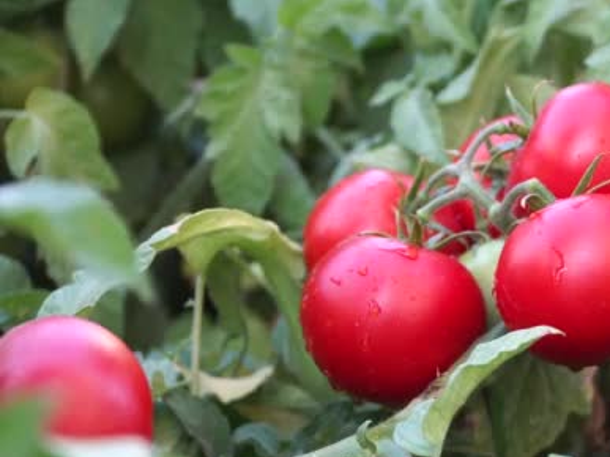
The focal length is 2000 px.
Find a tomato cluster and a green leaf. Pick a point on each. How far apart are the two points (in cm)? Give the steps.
Tomato cluster: at (519, 276), depth ≈ 70.9 cm
Green leaf: at (265, 254), depth ≈ 82.2 cm
Offset in the image plane ≈ 10.2 cm
Depth offset = 82.2 - 70.9 = 11.3 cm
Total distance = sqrt(offset in the image plane^2 + depth offset^2) = sqrt(10.2^2 + 11.3^2) = 15.2 cm
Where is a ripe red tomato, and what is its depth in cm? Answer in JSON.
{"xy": [388, 317], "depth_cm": 72.4}
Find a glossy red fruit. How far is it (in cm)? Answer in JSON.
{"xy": [588, 278], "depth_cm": 69.9}
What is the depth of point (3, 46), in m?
1.026
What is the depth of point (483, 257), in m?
0.764
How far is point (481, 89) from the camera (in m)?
0.938
